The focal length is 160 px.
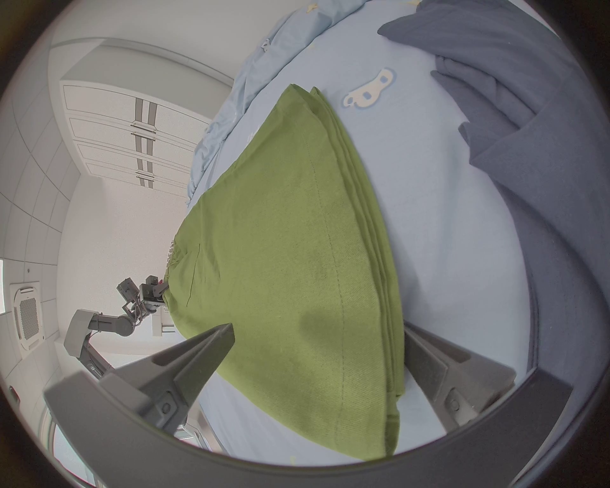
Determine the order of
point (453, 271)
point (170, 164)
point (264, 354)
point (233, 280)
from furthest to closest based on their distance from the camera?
point (170, 164), point (233, 280), point (264, 354), point (453, 271)

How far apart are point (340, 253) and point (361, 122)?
0.317 ft

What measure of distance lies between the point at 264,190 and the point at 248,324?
11.8 cm

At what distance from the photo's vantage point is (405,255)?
7.1cm

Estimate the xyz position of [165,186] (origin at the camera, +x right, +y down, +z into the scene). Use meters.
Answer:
(-1.819, -0.752, 1.683)

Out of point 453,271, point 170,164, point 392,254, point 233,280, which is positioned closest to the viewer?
point 453,271

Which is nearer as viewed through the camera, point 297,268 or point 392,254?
point 392,254

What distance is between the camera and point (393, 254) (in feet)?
0.246

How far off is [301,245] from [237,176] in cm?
14.3

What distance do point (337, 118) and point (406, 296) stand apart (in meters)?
0.135

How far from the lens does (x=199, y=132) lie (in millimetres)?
997

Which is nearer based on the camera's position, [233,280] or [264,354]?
[264,354]

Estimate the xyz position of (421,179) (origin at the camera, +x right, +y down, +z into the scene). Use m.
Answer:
(0.059, -0.033, 0.069)

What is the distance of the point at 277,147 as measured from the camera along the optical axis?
0.147 metres

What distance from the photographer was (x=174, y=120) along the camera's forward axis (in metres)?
0.830

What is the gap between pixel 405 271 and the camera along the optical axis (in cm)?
7.0

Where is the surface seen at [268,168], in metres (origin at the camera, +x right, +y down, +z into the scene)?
(-0.034, -0.074, 0.148)

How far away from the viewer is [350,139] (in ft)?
0.343

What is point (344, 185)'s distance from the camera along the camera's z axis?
0.311ft

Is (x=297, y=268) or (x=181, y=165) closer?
(x=297, y=268)

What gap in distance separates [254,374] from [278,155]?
185 mm

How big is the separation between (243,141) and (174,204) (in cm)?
257.2

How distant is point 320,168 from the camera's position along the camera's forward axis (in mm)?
109
